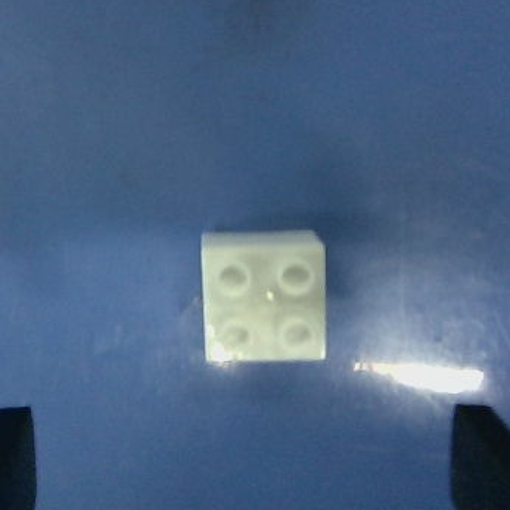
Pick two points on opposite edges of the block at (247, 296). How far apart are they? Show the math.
Actual span ≈ 3.6 cm
Opposite edges: (204, 297), (325, 295)
Span in pixels = √((325 − 204)² + (297 − 295)²) = 121 px
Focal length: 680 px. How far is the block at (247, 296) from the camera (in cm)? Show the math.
Depth = focal length × actual span / span in pixels = 680 × 3.6 / 121 = 20.2 cm
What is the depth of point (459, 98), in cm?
21.5
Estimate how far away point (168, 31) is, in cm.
21.5
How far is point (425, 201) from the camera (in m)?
0.22
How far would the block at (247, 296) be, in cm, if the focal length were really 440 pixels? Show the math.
Depth = focal length × actual span / span in pixels = 440 × 3.6 / 121 = 13.1 cm
